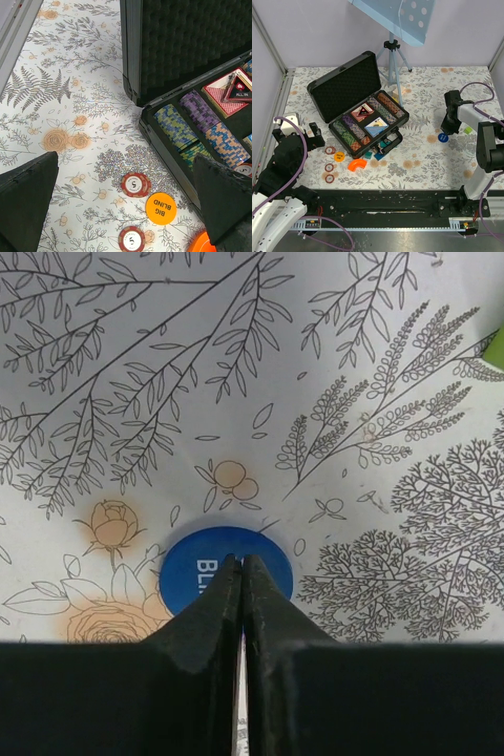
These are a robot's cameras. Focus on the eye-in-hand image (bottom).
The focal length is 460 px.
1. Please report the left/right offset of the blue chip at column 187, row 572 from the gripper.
Left by 2.0 cm.
